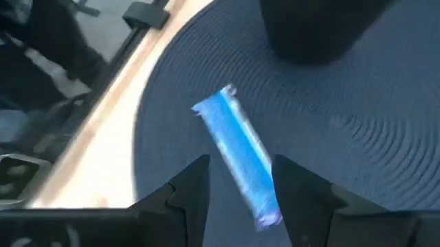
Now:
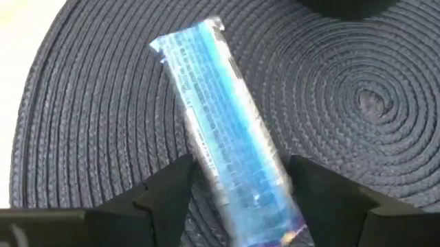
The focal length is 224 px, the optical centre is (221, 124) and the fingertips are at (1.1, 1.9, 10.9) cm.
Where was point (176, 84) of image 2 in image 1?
[211, 128]
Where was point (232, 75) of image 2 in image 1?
[240, 120]
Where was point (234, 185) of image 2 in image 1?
[249, 181]
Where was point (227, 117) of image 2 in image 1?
[241, 144]
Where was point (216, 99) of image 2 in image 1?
[233, 134]
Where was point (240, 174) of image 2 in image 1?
[251, 174]
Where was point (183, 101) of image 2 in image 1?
[216, 137]
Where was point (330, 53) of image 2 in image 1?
[307, 92]
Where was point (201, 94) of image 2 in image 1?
[225, 132]
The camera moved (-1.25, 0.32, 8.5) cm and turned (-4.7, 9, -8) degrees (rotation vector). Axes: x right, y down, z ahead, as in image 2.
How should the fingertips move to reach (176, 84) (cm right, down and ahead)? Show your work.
Same point in image 1: (211, 128)
Lens distortion: small, but the shift is too small to rely on once the turn is undone
Depth ≈ 10.8 cm
Right of the camera = (x - centre x) · depth / focal length = (176 - 221) · 10.8 / 224 = -2.2 cm
Down from the camera = (y - centre y) · depth / focal length = (84 - 124) · 10.8 / 224 = -1.9 cm
From the fingertips = (right, down, depth) - fingertips = (-2.2, -1.9, 10.8) - (1.1, 1.9, 10.9) = (-3.3, -3.8, -0.1) cm
Is that point where the fingertips would close? no
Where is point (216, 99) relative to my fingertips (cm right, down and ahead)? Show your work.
Same point in image 1: (233, 134)
Lens distortion: small, but the shift is too small to rely on once the turn is undone
Depth ≈ 10.5 cm
Right of the camera = (x - centre x) · depth / focal length = (216 - 221) · 10.5 / 224 = -0.2 cm
Down from the camera = (y - centre y) · depth / focal length = (99 - 124) · 10.5 / 224 = -1.2 cm
From the fingertips = (right, down, depth) - fingertips = (-0.2, -1.2, 10.5) - (1.1, 1.9, 10.9) = (-1.3, -3.1, -0.4) cm
Is that point where the fingertips would close? no
